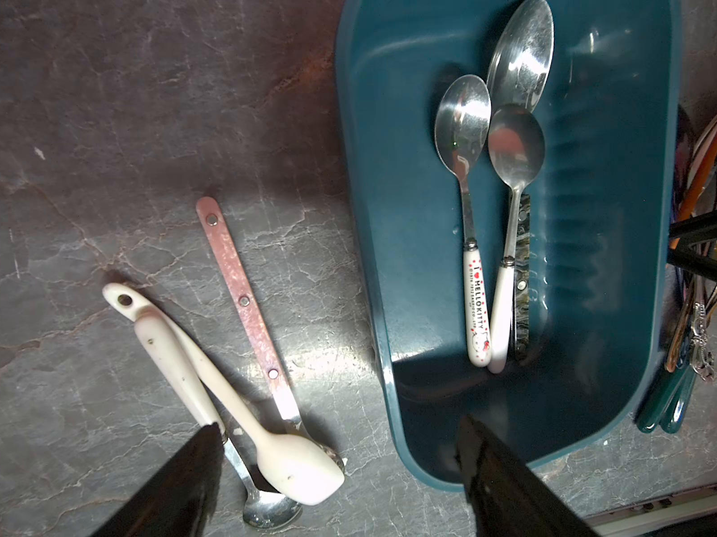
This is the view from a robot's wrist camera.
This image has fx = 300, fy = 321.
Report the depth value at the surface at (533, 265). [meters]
0.226 m
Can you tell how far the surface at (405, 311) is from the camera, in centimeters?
20.8 cm
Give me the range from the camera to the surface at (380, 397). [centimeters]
21.9 cm
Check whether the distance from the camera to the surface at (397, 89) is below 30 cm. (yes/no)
Yes
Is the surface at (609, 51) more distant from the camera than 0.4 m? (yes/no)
No
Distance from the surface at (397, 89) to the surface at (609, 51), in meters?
0.108 m
